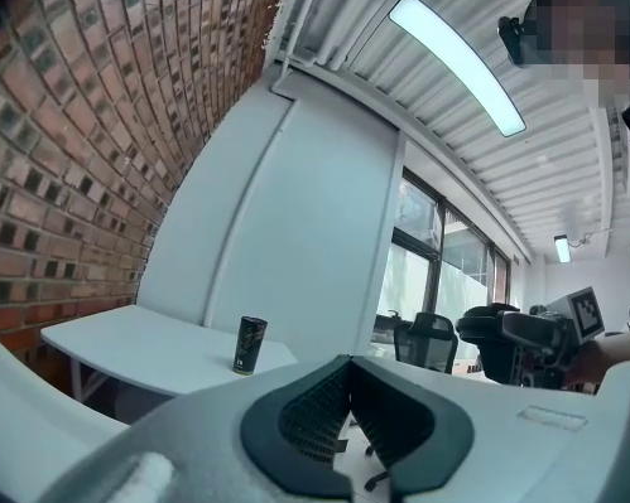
Find which of point [414, 174] and point [313, 254] lies farther from the camera.
A. point [313, 254]
B. point [414, 174]
Answer: B
Check whether the distance from the camera to point [311, 104] exceeds 300 centimetres.
A. Yes
B. No
Answer: B
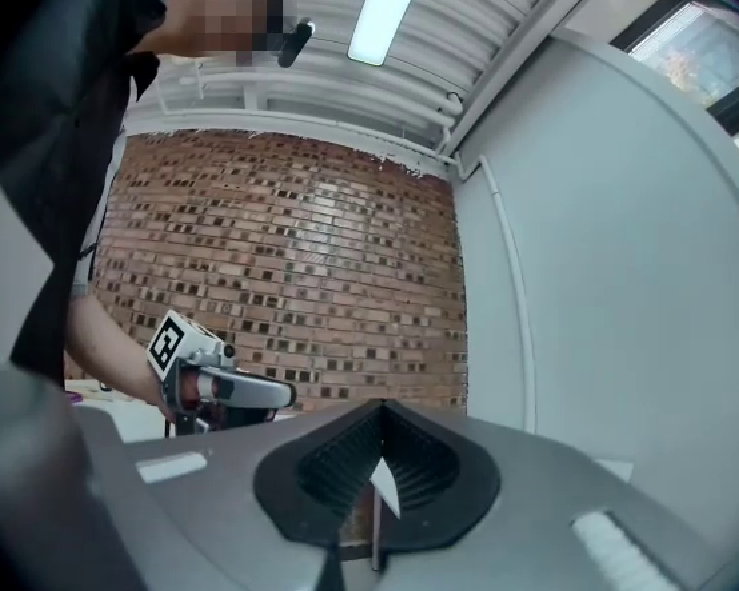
Find which of point [262, 163] and point [535, 318] lies farther from the camera.
A. point [535, 318]
B. point [262, 163]
Answer: B
Check whether the distance from the camera to point [390, 196] exceeds 200 centimetres.
A. Yes
B. No
Answer: B
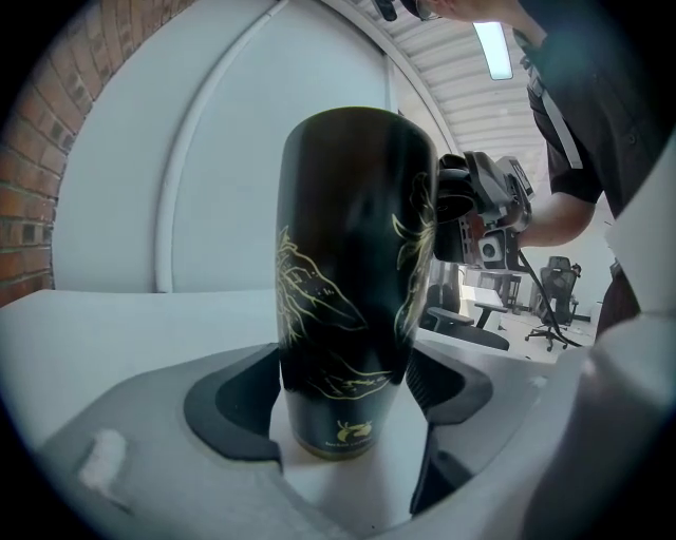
Find which of point [318, 214] and point [278, 123] lies farther from the camera.
A. point [278, 123]
B. point [318, 214]
Answer: A
Check whether the distance from the camera to point [329, 325] exceeds 5 centimetres.
A. Yes
B. No
Answer: A
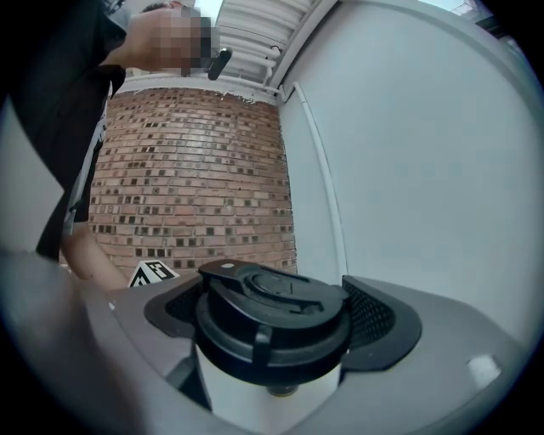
Find which of point [311, 122] and point [184, 298] lies farther from the camera.
A. point [311, 122]
B. point [184, 298]
Answer: A
Check whether the distance from the camera to point [206, 116] exceeds 43 centimetres.
A. No
B. Yes
Answer: B
